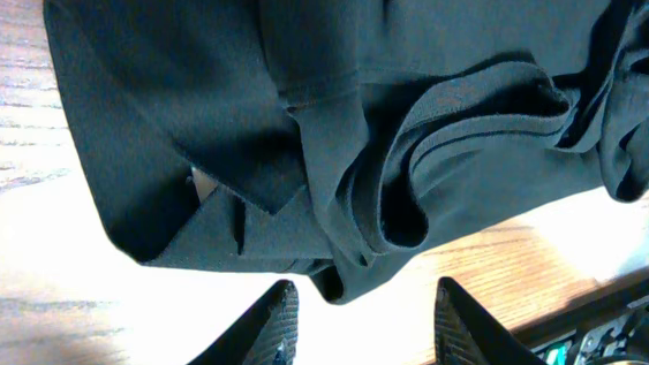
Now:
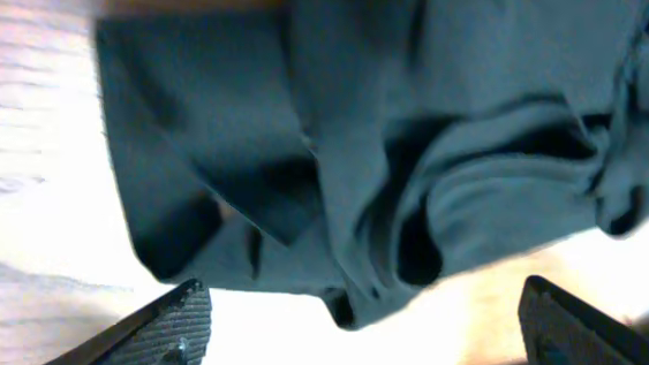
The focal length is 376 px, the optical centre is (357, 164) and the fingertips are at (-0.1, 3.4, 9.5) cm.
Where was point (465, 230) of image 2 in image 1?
[446, 197]
